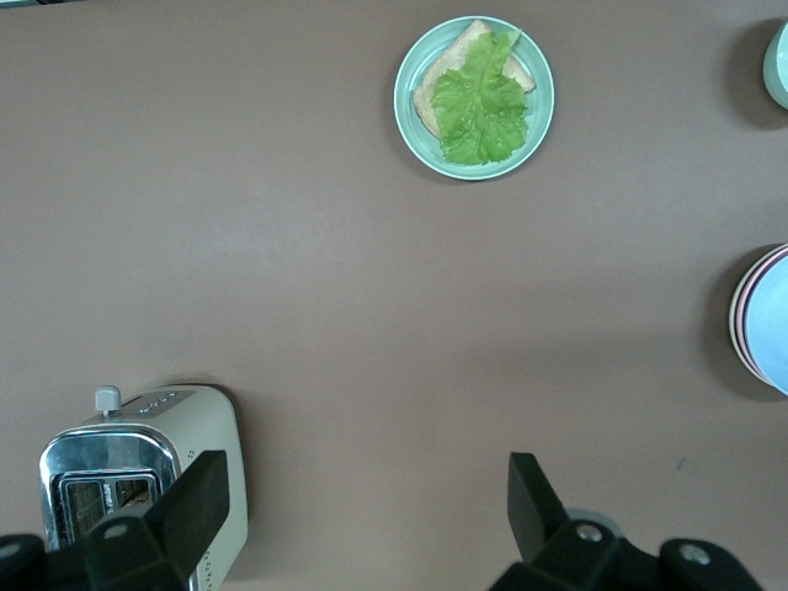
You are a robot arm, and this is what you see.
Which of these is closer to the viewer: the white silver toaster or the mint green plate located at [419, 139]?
white silver toaster
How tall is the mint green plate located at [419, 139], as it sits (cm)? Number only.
2.0
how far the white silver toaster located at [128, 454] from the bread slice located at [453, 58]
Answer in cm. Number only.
58.5
